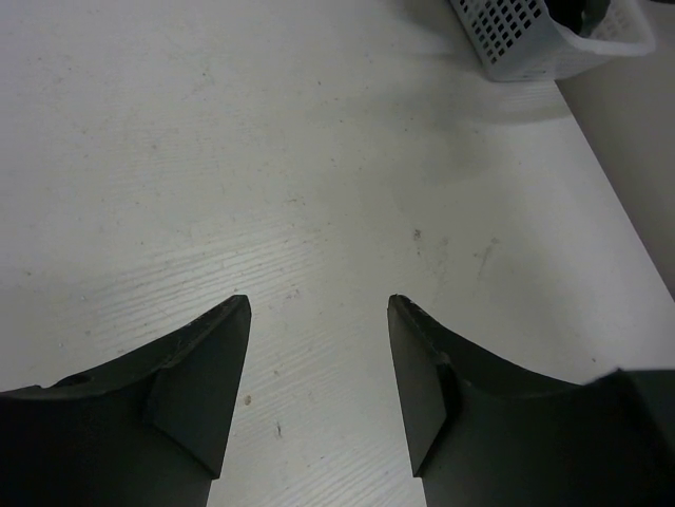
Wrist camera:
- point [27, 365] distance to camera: 20.7 cm
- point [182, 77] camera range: 30.1 cm
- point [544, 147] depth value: 51.0 cm
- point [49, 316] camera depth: 21.8 cm
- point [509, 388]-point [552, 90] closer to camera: Point [509, 388]
